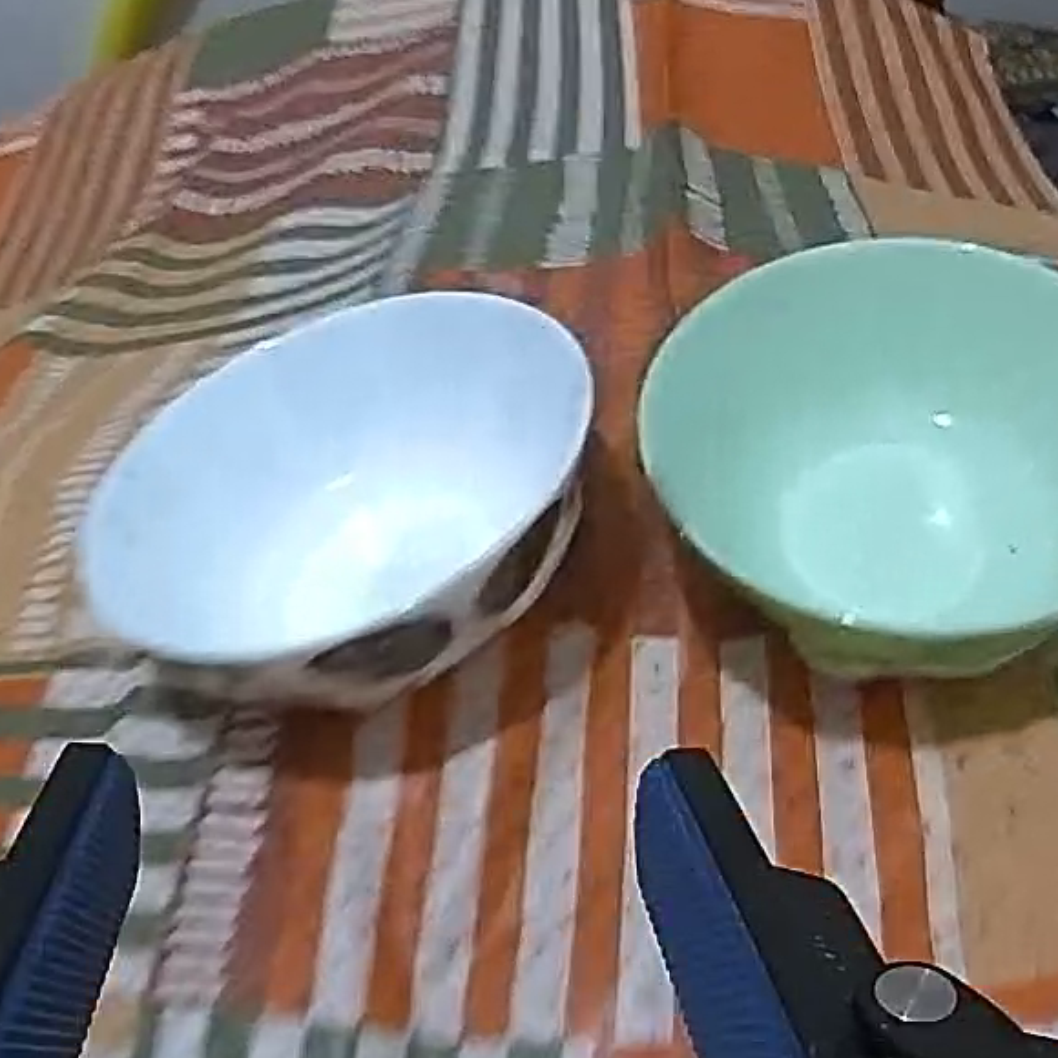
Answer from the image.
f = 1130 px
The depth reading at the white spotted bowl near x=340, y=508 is 35 centimetres.
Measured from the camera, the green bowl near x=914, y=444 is 31 centimetres away.
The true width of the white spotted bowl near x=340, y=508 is 14 centimetres.
